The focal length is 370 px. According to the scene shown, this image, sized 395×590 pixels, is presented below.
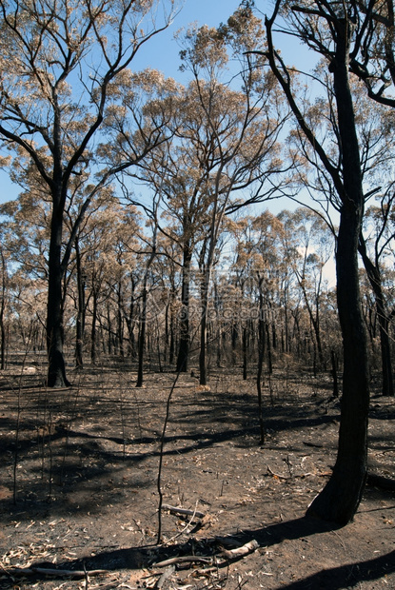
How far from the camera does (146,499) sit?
4.01 m

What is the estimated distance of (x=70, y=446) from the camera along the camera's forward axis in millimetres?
5441

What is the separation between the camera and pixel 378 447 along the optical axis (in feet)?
20.8

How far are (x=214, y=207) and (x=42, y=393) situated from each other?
7849 mm

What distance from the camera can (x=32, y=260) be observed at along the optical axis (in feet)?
64.1

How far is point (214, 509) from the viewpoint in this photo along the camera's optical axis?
3850mm

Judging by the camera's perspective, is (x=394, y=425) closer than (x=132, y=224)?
Yes

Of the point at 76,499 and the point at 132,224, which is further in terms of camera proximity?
the point at 132,224

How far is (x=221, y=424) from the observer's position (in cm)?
752

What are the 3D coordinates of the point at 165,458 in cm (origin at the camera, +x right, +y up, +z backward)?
(-47, -238, -541)

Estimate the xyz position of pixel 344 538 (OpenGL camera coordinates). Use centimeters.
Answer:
(126, -210, -320)

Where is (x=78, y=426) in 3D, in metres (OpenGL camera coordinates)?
(-2.07, -2.30, -6.46)

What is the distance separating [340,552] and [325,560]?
0.18 meters

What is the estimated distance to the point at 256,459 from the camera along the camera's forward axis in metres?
5.56

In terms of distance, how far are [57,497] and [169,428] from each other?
332 centimetres

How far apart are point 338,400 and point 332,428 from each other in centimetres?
282

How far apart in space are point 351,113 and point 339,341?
84.0 feet

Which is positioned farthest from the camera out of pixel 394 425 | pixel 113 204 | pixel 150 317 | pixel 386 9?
pixel 150 317

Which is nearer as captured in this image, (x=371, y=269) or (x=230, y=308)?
(x=371, y=269)

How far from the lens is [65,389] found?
8781 mm

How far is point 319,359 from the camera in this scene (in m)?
22.6

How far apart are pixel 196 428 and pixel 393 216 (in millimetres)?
10270

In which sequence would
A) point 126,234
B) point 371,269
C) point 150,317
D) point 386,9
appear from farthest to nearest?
point 150,317, point 126,234, point 371,269, point 386,9
